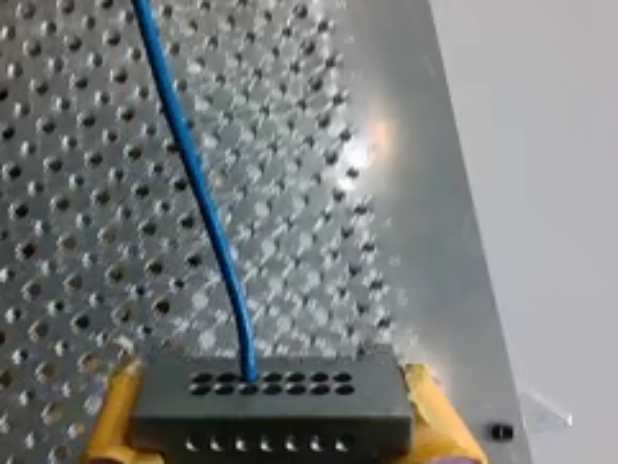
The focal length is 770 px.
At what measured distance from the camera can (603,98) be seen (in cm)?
45.8

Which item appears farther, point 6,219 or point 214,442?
point 6,219

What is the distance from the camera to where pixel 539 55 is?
1.494 ft

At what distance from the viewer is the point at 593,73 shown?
1.507 feet

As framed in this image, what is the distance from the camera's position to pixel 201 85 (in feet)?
1.324

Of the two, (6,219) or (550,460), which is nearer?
(6,219)

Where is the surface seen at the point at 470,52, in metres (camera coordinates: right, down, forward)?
(0.090, -0.100, 0.449)

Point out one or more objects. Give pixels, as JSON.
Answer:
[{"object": "blue cable", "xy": [191, 160]}, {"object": "dark grey connector", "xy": [273, 414]}]

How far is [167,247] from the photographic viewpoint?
38.8cm

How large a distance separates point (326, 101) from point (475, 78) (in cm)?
9.1

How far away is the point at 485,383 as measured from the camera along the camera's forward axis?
1.316 ft

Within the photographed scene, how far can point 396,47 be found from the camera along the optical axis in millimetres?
428

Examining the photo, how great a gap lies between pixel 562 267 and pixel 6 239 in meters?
0.295

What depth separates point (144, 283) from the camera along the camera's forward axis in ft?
1.246

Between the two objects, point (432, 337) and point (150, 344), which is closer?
point (150, 344)

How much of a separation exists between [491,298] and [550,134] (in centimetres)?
10.4

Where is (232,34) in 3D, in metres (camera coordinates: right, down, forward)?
(-0.041, -0.103, 0.412)

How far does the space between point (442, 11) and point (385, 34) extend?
0.141 ft
